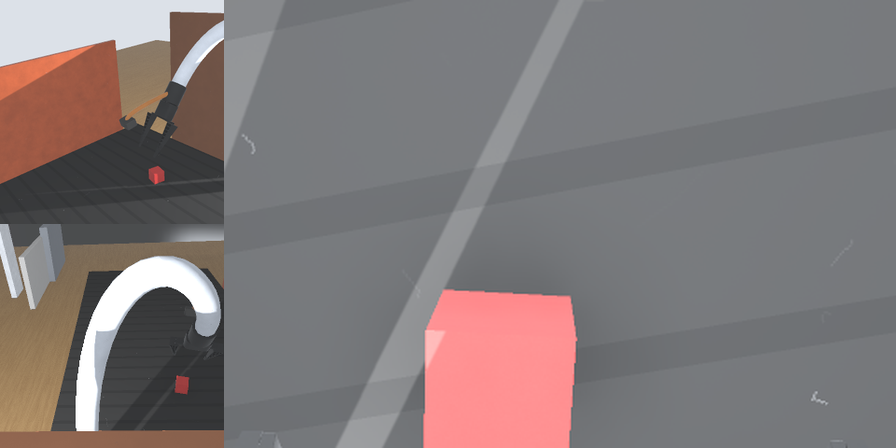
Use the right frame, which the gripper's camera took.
Estimate how far the cube located at <499, 383> sits to the left or right of the gripper tips.
0.008m left
